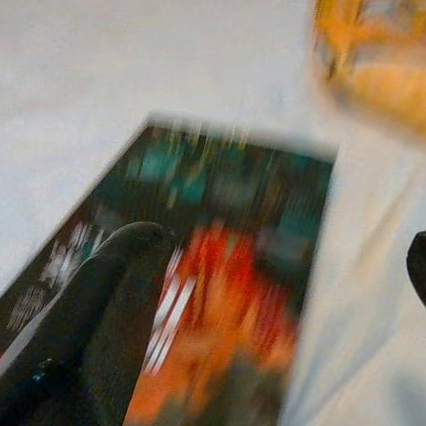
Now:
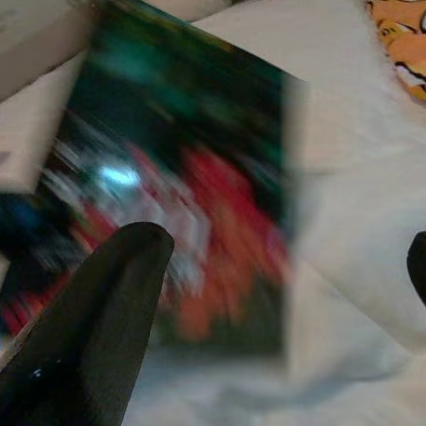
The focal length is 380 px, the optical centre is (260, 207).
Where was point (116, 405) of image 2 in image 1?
on the gripper
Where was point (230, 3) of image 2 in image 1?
out of view
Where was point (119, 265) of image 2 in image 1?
on the gripper
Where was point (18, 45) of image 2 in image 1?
out of view
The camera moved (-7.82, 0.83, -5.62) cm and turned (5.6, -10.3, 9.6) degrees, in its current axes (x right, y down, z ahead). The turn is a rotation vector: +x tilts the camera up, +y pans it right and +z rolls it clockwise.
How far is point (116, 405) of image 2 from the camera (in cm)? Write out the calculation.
Same point in image 1: it moves with the camera, so can't triangulate
Depth ≈ 7.2 cm
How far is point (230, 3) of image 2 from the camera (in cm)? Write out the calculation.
Same point in image 1: out of view, so can't triangulate
Depth ≈ 102.9 cm
